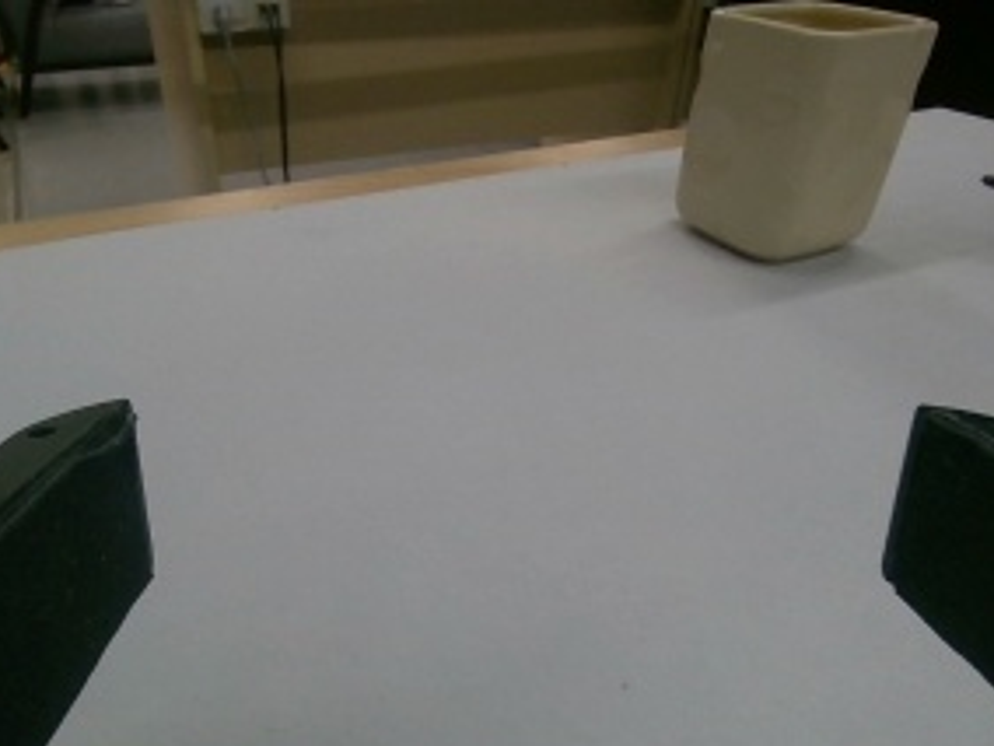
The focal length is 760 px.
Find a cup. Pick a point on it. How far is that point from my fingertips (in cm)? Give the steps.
Where the fingertips would meet: at (504, 434), depth ≈ 11.2 cm
Cup: at (810, 64), depth ≈ 32.8 cm
Ahead = object depth - fingertip depth = 32.8 - 11.2 = 21.6 cm
Right of the fingertips ≈ 15.2 cm
Down from the fingertips ≈ -15.7 cm
Distance = √(ahead² + right² + down²) = √(21.6² + 15.2² + (-15.7)²) = 30.7 cm
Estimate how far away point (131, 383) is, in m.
0.292
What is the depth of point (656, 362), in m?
0.307
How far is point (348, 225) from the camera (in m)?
0.422
